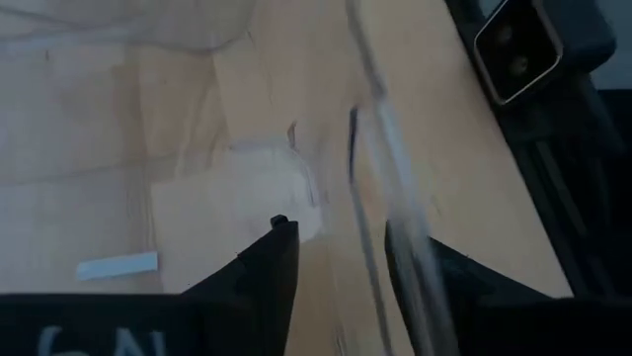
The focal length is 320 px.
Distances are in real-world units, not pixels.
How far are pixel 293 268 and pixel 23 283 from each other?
0.504ft

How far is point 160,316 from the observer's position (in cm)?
3.4

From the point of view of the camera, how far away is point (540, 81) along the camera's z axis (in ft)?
0.476

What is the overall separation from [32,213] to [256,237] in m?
0.118

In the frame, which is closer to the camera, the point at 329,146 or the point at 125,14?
the point at 329,146

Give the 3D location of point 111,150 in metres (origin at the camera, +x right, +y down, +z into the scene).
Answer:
(-0.114, -0.017, 0.174)

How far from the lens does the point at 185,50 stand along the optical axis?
19.3 centimetres

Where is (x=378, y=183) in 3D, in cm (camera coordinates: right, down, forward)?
(3.2, 0.1, 17.1)

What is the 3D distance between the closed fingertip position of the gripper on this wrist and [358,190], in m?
0.063

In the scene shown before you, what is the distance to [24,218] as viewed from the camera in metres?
0.164

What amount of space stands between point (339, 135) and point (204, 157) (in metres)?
0.074

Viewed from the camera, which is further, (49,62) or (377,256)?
(49,62)

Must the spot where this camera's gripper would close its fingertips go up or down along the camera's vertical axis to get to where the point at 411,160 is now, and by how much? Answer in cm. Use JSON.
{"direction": "up", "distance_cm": 3.0}

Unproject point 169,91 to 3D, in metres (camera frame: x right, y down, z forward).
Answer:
(-0.086, -0.052, 0.185)

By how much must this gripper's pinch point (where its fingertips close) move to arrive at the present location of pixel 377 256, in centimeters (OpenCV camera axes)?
(2.0, 1.9, 5.1)

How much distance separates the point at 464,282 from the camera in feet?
0.211

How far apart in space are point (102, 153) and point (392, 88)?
0.548 ft

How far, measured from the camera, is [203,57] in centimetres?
19.1

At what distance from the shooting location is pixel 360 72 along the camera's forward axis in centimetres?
18.9

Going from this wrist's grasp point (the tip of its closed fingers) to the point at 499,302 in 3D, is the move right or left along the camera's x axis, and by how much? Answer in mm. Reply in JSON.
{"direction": "right", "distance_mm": 22}

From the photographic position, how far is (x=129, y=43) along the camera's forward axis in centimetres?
19.4

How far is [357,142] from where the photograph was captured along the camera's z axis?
17.7cm

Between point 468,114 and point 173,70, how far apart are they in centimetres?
17.4

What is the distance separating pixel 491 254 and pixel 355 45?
140 millimetres
